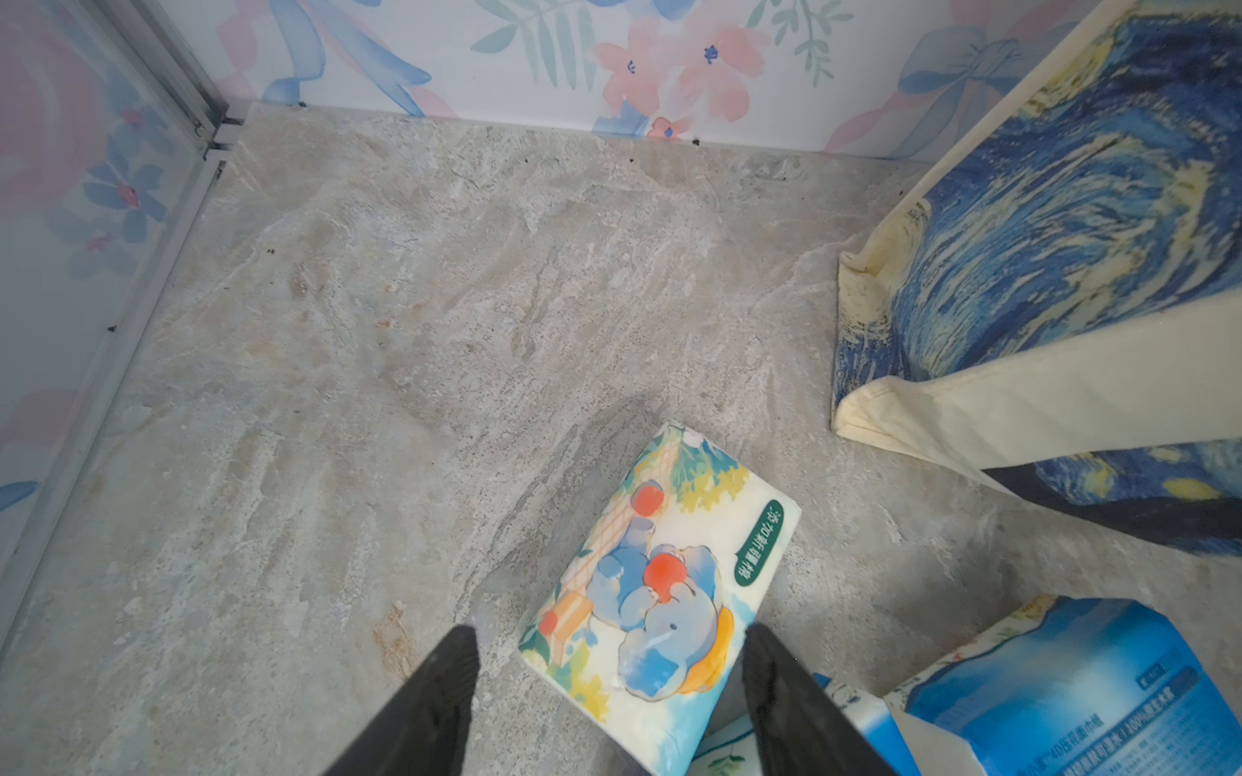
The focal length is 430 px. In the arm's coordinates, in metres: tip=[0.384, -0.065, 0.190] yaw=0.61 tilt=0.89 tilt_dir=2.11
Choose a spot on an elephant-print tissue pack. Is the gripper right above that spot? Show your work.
Elephant-print tissue pack: pixel (636, 634)
Spot straight below the gripper: (590, 620)
Offset right in the image: about 0.021 m
Offset up in the image: about -0.006 m
Image right, in the arm's axes = (cos(yaw), sin(yaw)) = (cos(0.61), sin(0.61)) = (0.820, 0.573)
Image up, in the arm's axes = (-sin(yaw), cos(yaw)) = (-0.573, 0.820)
Move = offset right * image right + offset up * image up = 0.021 * (0.820, 0.573) + (-0.006) * (-0.573, 0.820) = (0.021, 0.007) m
Goal = tip + move = (0.384, -0.065) + (0.021, 0.007) = (0.405, -0.058) m
Length of the move = sqrt(0.021^2 + 0.007^2) = 0.022 m
Lined up (within 0.02 m)? 0.022 >= 0.02, so no
